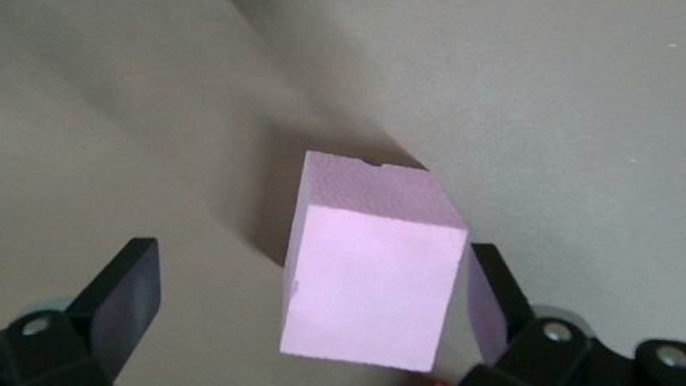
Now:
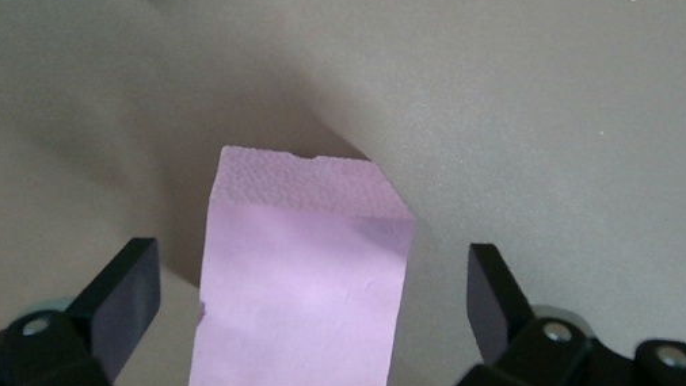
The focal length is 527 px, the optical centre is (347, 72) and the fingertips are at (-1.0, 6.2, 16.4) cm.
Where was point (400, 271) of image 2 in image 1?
[453, 269]
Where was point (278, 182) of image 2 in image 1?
[357, 189]
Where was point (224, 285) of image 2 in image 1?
[313, 269]
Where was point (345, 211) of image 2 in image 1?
[412, 219]
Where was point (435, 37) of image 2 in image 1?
[492, 69]
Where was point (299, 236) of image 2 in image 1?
[372, 235]
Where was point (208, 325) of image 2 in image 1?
[299, 299]
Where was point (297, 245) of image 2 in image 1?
[370, 242]
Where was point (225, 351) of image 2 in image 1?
[310, 321]
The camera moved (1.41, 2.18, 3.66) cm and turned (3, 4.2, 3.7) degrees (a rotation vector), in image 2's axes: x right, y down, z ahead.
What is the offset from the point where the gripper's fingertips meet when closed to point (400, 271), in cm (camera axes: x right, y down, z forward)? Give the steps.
In image 1: (453, 269)
Lens distortion: small
Corrected for the turn = (453, 269) rotated by (-3, -4.2, -3.7) degrees = (429, 292)
Parallax in x = 429 - 400 = 29 px
Pixels from centre = 429 - 347 = 82 px
Depth = (focal length * move right - pixels from centre * move ahead) / parallax = (527 * 1.41 - 82 * 3.66) / 29 = (743.07 - 300.12) / 29 = 442.95 / 29 = 15.3 cm
Right of the camera = (x - centre x) * depth / focal length = (400 - 347) * 15.3 / 527 = 1.5 cm
Down from the camera = (y - centre y) * depth / focal length = (271 - 72) * 15.3 / 527 = 5.8 cm
Offset = (right, down, depth) - fingertips = (1.5, 5.8, 15.3) - (-1.0, 6.2, 16.4) = (2.5, -0.4, -1.1) cm
Between the fingers? maybe
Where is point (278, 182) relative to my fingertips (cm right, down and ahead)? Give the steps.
In image 1: (357, 189)
Lens distortion: small
Corrected for the turn = (357, 189) rotated by (-3, -4.2, -3.7) degrees = (327, 219)
Parallax in x = 327 - 278 = 49 px
Pixels from centre = 327 - 347 = -20 px
Depth = (focal length * move right - pixels from centre * move ahead) / parallax = (527 * 1.41 - (-20) * 3.66) / 49 = (743.07 - (-73.2)) / 49 = 816.27 / 49 = 16.7 cm
Right of the camera = (x - centre x) * depth / focal length = (278 - 347) * 16.7 / 527 = -2.2 cm
Down from the camera = (y - centre y) * depth / focal length = (182 - 72) * 16.7 / 527 = 3.5 cm
Offset = (right, down, depth) - fingertips = (-2.2, 3.5, 16.7) - (-1.0, 6.2, 16.4) = (-1.2, -2.7, 0.3) cm
Between the fingers? no
